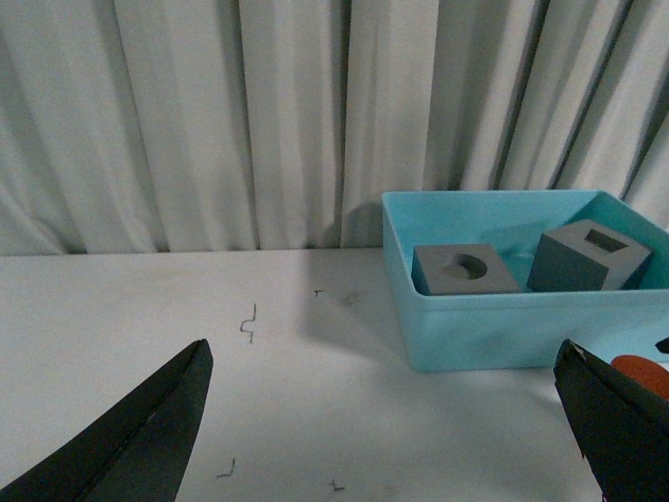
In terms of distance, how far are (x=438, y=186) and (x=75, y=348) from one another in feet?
1.637

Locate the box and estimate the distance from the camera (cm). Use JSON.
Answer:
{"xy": [507, 329], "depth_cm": 39.7}

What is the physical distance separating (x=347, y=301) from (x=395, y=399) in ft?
0.513

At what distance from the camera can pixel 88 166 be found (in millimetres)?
539

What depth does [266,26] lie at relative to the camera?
18.16 inches

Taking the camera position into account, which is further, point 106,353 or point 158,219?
point 158,219

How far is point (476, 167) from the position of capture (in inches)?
22.62

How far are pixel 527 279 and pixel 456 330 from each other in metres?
0.237

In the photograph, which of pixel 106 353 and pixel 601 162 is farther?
pixel 601 162

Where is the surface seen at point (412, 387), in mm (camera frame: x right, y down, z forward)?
(77, 135, 417)

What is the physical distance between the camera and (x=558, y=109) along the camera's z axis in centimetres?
53.1

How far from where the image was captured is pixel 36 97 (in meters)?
0.486

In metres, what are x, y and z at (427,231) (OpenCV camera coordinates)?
(0.132, -0.027, 0.603)

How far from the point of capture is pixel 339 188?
1.933ft

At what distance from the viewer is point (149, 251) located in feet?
2.075

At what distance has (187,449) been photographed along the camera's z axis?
88 millimetres

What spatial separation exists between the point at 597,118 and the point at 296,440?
53.2 centimetres

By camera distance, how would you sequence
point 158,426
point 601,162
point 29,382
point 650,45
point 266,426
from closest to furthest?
1. point 158,426
2. point 266,426
3. point 29,382
4. point 650,45
5. point 601,162
